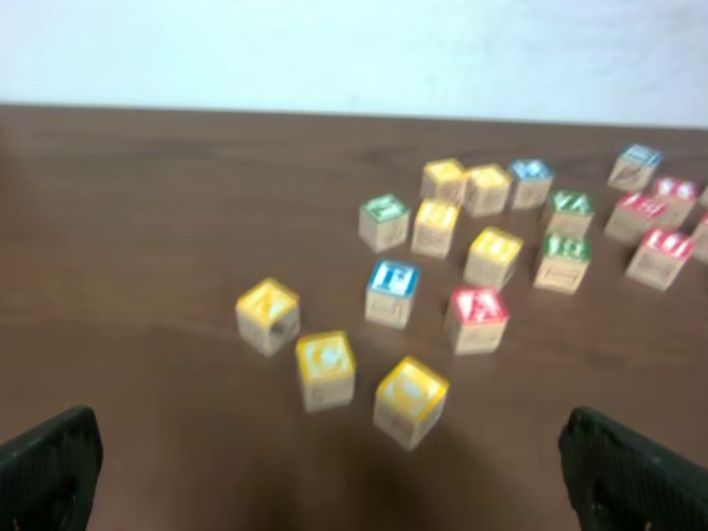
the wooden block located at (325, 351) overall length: 4 cm
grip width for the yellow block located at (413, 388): 3 cm
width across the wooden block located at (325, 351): 3 cm
